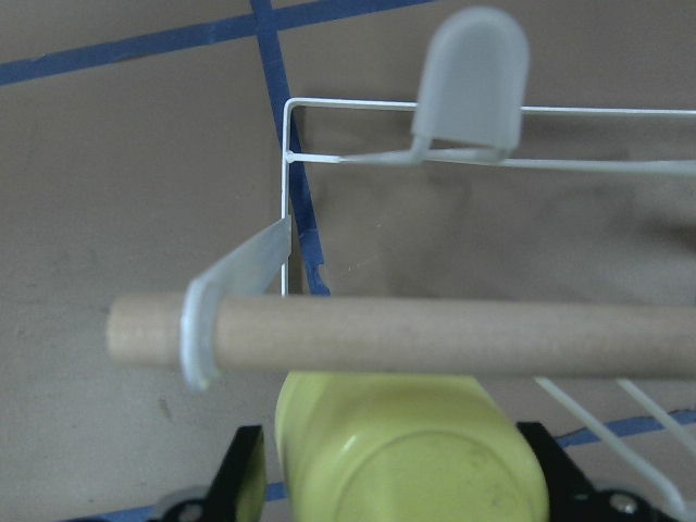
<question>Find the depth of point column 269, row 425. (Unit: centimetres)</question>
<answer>Roughly 27.2 centimetres.</answer>
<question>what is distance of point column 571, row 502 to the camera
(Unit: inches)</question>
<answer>Roughly 4.4 inches.</answer>
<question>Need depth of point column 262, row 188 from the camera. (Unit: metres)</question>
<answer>Roughly 0.253 metres.</answer>
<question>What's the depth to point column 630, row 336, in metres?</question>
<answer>Roughly 0.085 metres.</answer>
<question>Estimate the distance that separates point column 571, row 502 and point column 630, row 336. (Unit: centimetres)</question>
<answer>Roughly 5.0 centimetres.</answer>
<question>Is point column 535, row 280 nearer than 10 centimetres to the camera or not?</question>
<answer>No.</answer>
